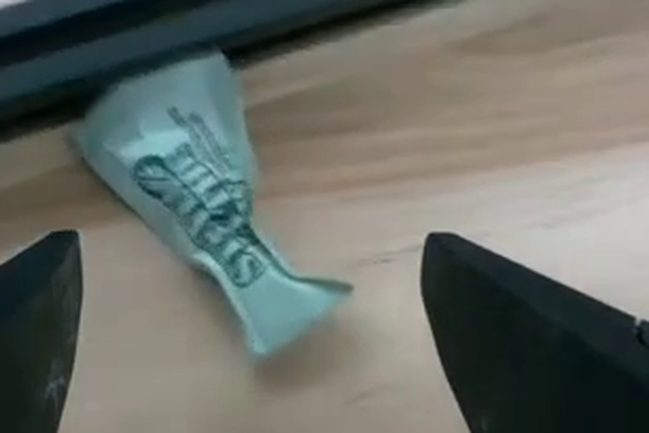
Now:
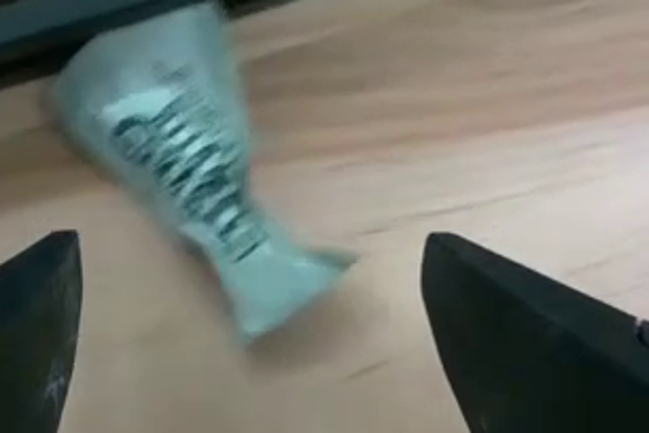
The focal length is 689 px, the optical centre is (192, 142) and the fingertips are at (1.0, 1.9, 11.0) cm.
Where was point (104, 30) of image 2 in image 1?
[121, 80]
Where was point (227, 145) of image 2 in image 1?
[237, 181]
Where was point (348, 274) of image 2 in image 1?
[352, 300]
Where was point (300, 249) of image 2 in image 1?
[305, 277]
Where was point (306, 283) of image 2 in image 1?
[311, 307]
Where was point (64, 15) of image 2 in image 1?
[83, 68]
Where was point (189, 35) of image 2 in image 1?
[201, 82]
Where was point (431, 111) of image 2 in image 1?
[431, 150]
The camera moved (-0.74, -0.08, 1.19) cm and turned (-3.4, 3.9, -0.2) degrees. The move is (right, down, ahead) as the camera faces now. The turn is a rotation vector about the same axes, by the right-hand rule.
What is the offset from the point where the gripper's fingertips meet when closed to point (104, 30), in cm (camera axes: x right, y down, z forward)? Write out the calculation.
Match in image 1: (121, 80)
Lens distortion: small
With the camera's turn undone = (121, 80) rotated by (3.4, -3.9, 0.2) degrees = (73, 37)
Shift in x = 73 − 104 = -31 px
Pixels from centre = 73 − 192 = -119 px
Depth = (focal length × move right − pixels from centre × move ahead) ÷ shift = (689 × (-0.74) − (-119) × 1.19) ÷ (-31) = (-509.86 − (-141.61)) ÷ (-31) = -368.25 ÷ (-31) = 11.9 cm
Right of the camera = (x − centre x) × depth ÷ focal length = (104 − 192) × 11.9 ÷ 689 = -1.5 cm
Down from the camera = (y − centre y) × depth ÷ focal length = (30 − 142) × 11.9 ÷ 689 = -1.9 cm
From the fingertips = (right, down, depth) − fingertips = (-1.5, -1.9, 11.9) − (1.0, 1.9, 11.0) = (-2.5, -3.8, 0.9) cm
Would the fingertips close on that exact spot? no
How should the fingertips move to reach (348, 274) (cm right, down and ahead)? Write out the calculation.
Match in image 1: (352, 300)
Lens distortion: small
With the camera's turn undone = (352, 300) rotated by (3.4, -3.9, 0.2) degrees = (301, 256)
Shift in x = 301 − 348 = -47 px
Pixels from centre = 301 − 192 = 109 px
Depth = (focal length × move right − pixels from centre × move ahead) ÷ shift = (689 × (-0.74) − 109 × 1.19) ÷ (-47) = (-509.86 − 129.71) ÷ (-47) = -639.57 ÷ (-47) = 13.6 cm
Right of the camera = (x − centre x) × depth ÷ focal length = (348 − 192) × 13.6 ÷ 689 = 3.1 cm
Down from the camera = (y − centre y) × depth ÷ focal length = (274 − 142) × 13.6 ÷ 689 = 2.6 cm
From the fingertips = (right, down, depth) − fingertips = (3.1, 2.6, 13.6) − (1.0, 1.9, 11.0) = (2.1, 0.7, 2.6) cm
Would the fingertips close on that exact spot? no
